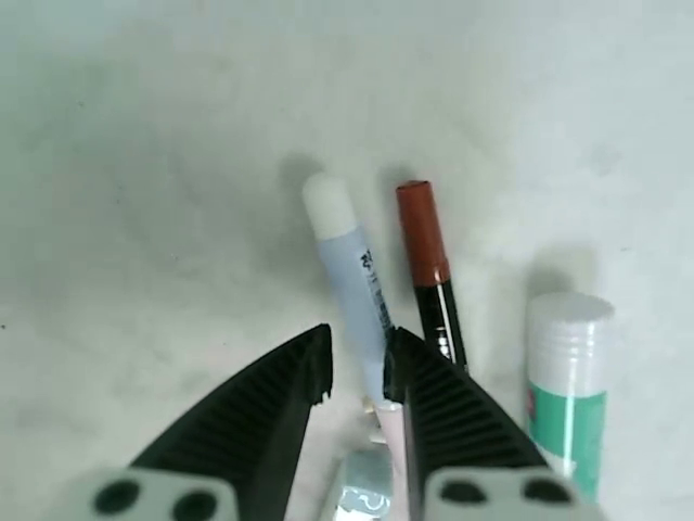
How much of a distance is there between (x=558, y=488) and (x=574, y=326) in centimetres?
6.3

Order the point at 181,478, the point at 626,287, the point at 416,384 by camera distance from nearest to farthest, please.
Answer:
the point at 181,478
the point at 416,384
the point at 626,287

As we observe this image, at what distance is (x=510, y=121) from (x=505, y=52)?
0.053 feet

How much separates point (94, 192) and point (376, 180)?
72mm

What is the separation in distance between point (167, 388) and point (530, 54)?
0.135m

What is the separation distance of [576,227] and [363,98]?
0.223 feet

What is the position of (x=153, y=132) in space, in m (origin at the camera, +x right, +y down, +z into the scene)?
(-0.050, -0.032, 0.121)

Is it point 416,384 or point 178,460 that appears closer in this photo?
point 178,460

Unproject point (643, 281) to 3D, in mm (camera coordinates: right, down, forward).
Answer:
(83, 6, 142)

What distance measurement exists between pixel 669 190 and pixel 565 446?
0.077 m

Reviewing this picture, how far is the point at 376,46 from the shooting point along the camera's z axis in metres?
0.117

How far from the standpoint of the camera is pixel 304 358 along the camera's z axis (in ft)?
0.372

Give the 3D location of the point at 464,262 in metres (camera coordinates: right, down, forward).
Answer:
(0.031, 0.000, 0.138)

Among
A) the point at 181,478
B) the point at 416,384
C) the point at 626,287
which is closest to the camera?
the point at 181,478

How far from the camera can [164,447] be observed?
84 millimetres

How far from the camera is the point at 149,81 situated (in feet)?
0.385

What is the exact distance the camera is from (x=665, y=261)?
140 millimetres

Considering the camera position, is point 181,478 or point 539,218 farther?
point 539,218

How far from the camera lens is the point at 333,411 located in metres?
0.156

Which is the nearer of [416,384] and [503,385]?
[416,384]

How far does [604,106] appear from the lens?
0.124 metres

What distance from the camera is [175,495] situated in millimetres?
69

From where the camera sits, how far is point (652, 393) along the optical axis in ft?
0.512
